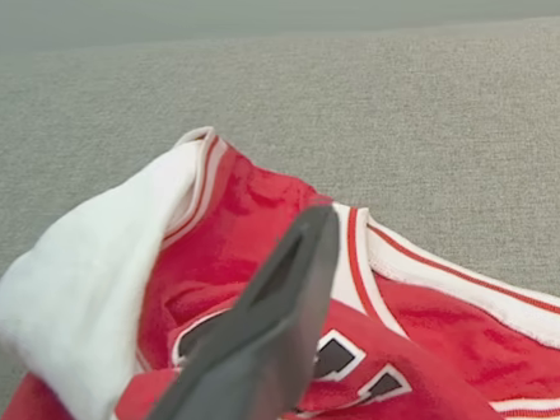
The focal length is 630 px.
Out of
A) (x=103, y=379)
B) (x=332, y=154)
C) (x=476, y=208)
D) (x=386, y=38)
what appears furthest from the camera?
(x=386, y=38)

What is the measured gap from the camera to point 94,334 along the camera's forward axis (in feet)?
0.667

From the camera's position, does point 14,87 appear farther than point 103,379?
Yes

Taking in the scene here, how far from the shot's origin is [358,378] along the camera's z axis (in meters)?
0.181

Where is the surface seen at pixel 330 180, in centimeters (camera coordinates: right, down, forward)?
(2.5, -1.5, 31.7)

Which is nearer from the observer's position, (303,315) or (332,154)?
(303,315)

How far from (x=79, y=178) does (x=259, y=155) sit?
0.096 metres

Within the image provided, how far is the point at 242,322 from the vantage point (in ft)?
0.278

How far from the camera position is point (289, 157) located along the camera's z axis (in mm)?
337

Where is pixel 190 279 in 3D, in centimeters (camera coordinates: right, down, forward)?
(-3.0, 2.4, 23.9)

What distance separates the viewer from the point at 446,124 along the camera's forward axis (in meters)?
0.329

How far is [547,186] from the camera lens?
0.277 metres

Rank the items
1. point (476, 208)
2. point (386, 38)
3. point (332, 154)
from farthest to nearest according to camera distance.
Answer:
1. point (386, 38)
2. point (332, 154)
3. point (476, 208)

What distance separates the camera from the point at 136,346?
20.5 cm

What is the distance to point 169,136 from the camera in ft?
1.233

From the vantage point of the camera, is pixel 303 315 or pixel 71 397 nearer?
pixel 303 315

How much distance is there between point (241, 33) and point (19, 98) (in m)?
0.324

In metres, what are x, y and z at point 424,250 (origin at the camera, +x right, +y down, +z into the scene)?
(0.062, 0.018, 0.268)

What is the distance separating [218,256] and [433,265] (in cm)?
8.6

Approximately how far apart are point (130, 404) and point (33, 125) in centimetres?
28.4

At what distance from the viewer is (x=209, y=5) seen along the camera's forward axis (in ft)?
2.338

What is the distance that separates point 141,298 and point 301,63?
0.249 meters
